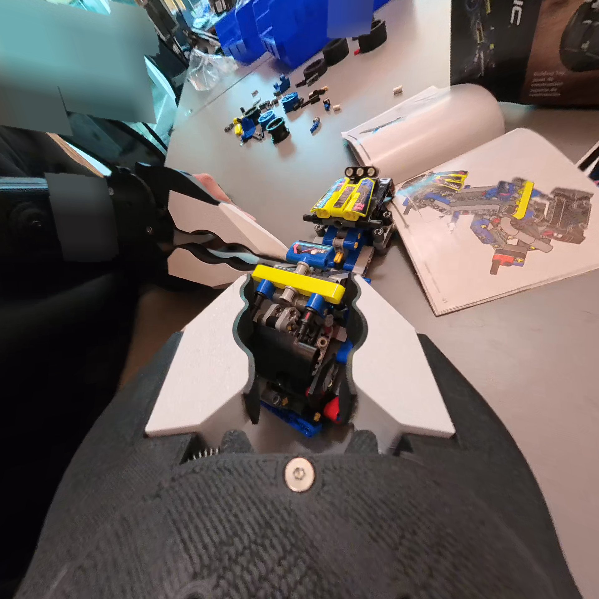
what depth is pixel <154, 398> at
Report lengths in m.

0.068

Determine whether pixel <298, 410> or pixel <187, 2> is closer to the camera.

pixel <298, 410>

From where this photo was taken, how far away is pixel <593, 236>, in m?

0.136

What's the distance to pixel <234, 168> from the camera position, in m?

0.408

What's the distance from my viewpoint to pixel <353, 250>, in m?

0.181

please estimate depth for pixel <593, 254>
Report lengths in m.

0.133

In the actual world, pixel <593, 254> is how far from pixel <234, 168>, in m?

0.424

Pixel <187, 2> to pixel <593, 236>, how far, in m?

5.827

